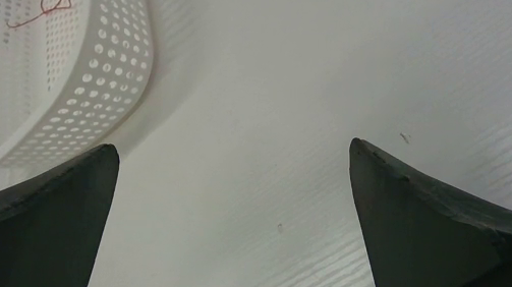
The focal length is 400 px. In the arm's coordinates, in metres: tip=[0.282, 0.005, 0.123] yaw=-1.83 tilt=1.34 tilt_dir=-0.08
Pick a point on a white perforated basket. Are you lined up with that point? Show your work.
White perforated basket: at (93, 78)
Spot straight below the gripper: (355, 191)
Error right in the image ~ -0.159 m
Error up in the image ~ 0.091 m
Image right, in the arm's axes = (cos(yaw), sin(yaw)) = (cos(-1.83), sin(-1.83)) = (-0.256, -0.967)
Image up, in the arm's axes = (-sin(yaw), cos(yaw)) = (0.967, -0.256)
Move = error right * image right + error up * image up = -0.159 * (-0.256, -0.967) + 0.091 * (0.967, -0.256) = (0.129, 0.130) m
New position = tip + move = (0.282, 0.005) + (0.129, 0.130) = (0.411, 0.135) m
Distance to move = sqrt(0.129**2 + 0.130**2) = 0.183 m
Lined up (within 0.02 m)? 0.183 >= 0.02, so no
